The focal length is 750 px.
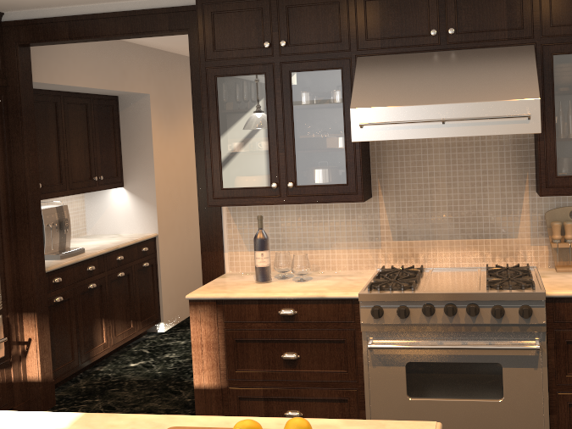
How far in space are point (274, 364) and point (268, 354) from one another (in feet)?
0.21

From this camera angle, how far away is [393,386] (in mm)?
3806

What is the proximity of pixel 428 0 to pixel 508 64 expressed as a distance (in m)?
0.55

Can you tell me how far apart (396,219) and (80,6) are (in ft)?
7.76

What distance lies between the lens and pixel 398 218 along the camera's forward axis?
14.2ft

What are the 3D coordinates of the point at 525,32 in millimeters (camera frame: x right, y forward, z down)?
(1239, 3745, -939)

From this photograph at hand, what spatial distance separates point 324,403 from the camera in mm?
3942

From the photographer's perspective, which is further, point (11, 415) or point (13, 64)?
point (13, 64)

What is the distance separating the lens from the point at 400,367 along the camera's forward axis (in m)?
3.79

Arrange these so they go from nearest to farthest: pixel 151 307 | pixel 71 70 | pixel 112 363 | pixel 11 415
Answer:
pixel 11 415
pixel 71 70
pixel 112 363
pixel 151 307

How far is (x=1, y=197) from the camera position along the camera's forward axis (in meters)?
4.83

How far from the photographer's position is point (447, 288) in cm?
375

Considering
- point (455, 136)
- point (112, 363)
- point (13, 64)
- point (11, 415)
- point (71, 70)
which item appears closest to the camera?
point (11, 415)

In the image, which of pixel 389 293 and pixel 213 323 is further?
pixel 213 323

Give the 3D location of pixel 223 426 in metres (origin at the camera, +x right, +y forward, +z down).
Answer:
(-0.17, 2.16, 0.59)

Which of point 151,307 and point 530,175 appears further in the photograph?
point 151,307

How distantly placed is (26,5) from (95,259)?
2052mm

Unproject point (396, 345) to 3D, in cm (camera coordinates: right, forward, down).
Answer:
(55, 374, 65)

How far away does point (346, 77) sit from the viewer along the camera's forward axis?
402 centimetres

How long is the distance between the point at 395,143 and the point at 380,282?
0.87 m

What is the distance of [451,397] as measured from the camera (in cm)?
375

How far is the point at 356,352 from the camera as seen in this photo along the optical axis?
386cm

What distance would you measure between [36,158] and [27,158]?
10cm
